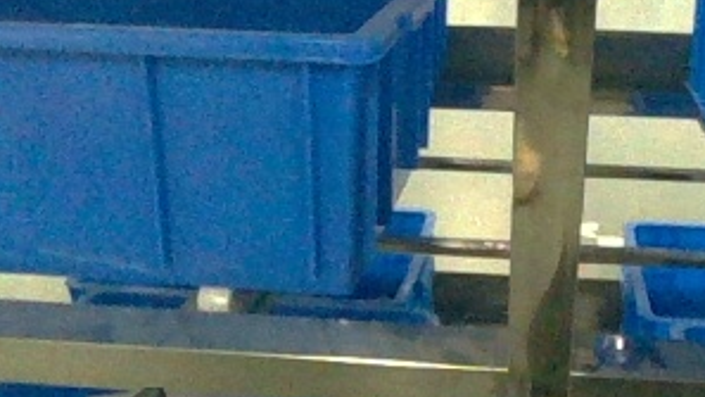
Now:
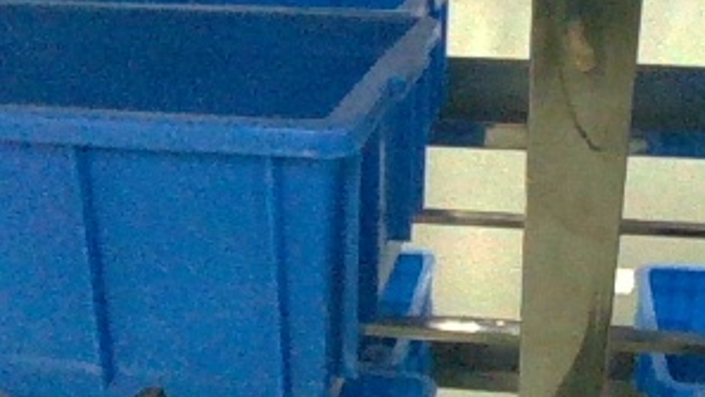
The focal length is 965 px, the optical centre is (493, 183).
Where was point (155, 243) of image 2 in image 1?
[209, 141]
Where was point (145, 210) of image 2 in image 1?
[202, 112]
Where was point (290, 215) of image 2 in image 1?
[322, 115]
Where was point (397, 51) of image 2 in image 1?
out of view
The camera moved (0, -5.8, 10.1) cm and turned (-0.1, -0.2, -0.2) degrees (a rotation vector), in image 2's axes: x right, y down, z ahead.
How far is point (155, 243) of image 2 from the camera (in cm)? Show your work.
In image 1: (209, 141)
Lens distortion: small
With the camera's turn undone = (209, 141) rotated by (0.1, 0.2, 0.2) degrees = (213, 138)
Shift in y = 138 - 243 = -105 px
Pixels from centre = 138 - 183 = -45 px
Depth = (focal length · move down - pixels from centre · move ahead) / shift = (965 · (-5.8) - (-45) · 10.1) / (-105) = (-5597 - (-454.5)) / (-105) = -5142.5 / (-105) = 49.0 cm
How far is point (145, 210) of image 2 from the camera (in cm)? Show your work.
In image 1: (202, 112)
Lens distortion: small
With the camera's turn undone = (202, 112) rotated by (0.1, 0.2, 0.2) degrees = (206, 109)
Shift in y = 109 - 210 = -101 px
Pixels from centre = 109 - 183 = -74 px
Depth = (focal length · move down - pixels from centre · move ahead) / shift = (965 · (-5.8) - (-74) · 10.1) / (-101) = (-5597 - (-747.4)) / (-101) = -4849.6 / (-101) = 48.0 cm
